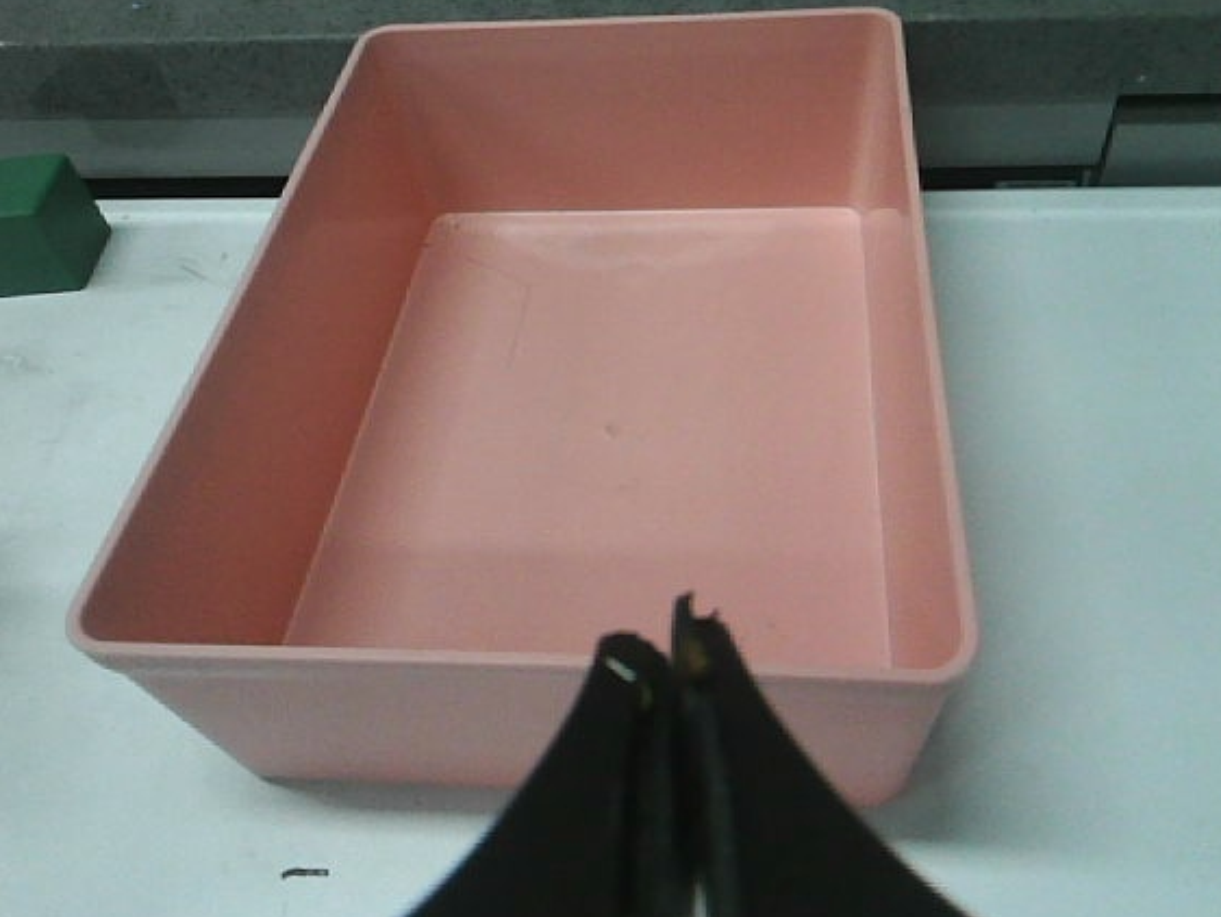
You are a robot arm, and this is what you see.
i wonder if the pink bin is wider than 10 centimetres Yes.
